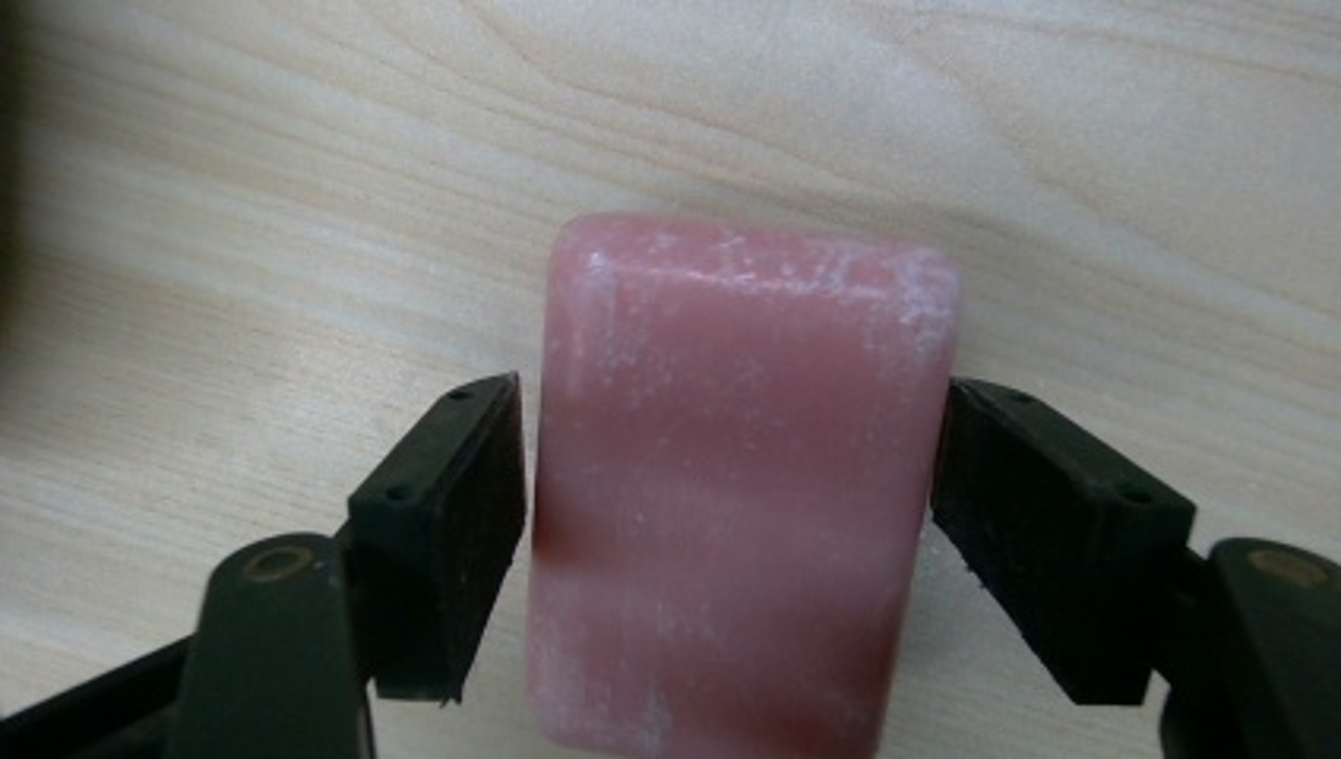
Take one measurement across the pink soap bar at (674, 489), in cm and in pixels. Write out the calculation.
Physical size ~ 4.3 cm
Opposite edges: (540, 476), (921, 513)
Apparent size = sqrt((921 - 540)**2 + (513 - 476)**2) = 383 px
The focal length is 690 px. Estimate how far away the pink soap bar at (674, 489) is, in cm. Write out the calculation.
Distance from the camera = focal length * physical size / apparent size = 690 * 4.3 / 383 = 7.7 cm
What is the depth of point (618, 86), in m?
0.11
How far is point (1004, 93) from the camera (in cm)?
10.4
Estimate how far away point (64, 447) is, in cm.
13.3
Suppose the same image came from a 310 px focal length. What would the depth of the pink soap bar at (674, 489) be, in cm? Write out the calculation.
Distance from the camera = focal length * physical size / apparent size = 310 * 4.3 / 383 = 3.5 cm
